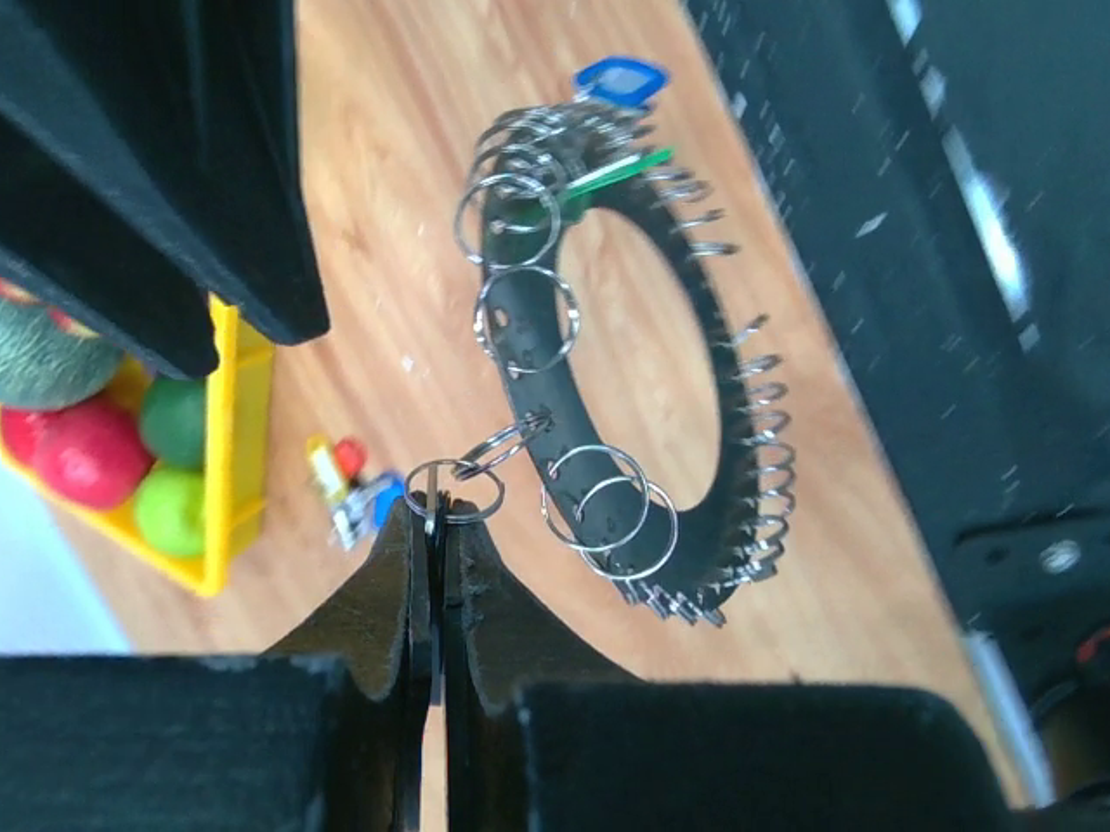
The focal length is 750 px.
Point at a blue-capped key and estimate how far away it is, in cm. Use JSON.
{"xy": [618, 78], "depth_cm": 31.9}
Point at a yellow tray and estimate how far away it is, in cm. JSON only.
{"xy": [240, 380], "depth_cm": 46.2}
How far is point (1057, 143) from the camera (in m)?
0.256
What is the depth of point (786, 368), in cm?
33.4
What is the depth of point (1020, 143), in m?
0.261
